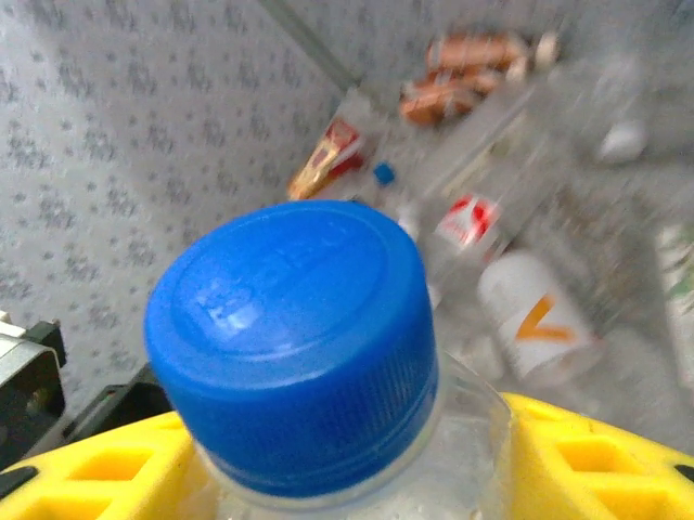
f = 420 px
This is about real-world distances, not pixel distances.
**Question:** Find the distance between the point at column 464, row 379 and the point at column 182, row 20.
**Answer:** about 28.9 inches

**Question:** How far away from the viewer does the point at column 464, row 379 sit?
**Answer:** about 3.1 inches

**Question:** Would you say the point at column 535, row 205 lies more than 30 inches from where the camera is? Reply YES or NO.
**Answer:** NO

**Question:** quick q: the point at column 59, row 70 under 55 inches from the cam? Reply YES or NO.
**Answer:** YES

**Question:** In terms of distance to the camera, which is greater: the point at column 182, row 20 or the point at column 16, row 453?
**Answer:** the point at column 182, row 20

